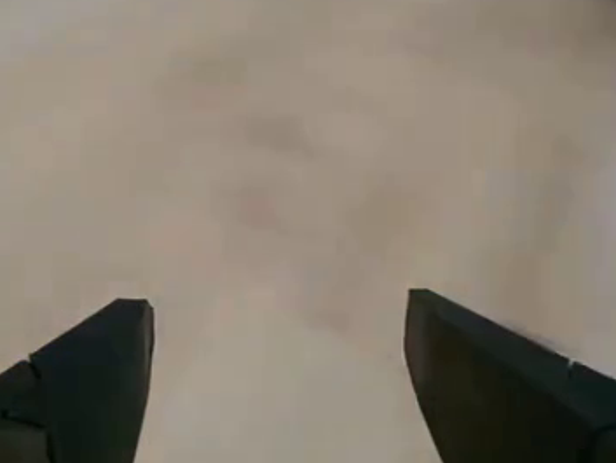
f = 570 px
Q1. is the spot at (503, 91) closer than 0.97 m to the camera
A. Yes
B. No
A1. A

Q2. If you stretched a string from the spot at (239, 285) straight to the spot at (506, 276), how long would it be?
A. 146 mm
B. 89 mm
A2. A

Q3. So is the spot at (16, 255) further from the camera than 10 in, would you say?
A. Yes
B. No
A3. B

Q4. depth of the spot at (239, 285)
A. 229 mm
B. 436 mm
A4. A

